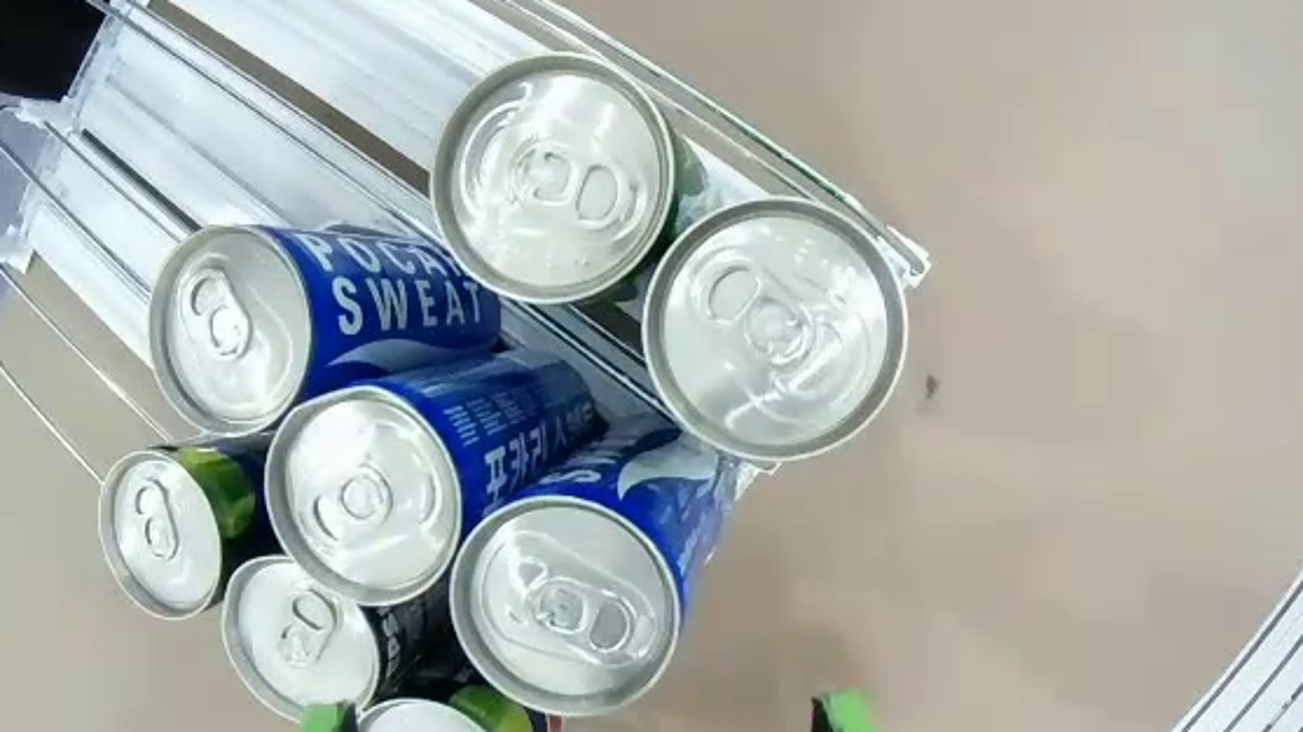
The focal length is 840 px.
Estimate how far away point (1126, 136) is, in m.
0.252
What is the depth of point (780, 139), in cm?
28.3
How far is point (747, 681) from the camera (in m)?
0.326
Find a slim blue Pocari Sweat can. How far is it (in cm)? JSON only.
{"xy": [571, 585], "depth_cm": 18.0}
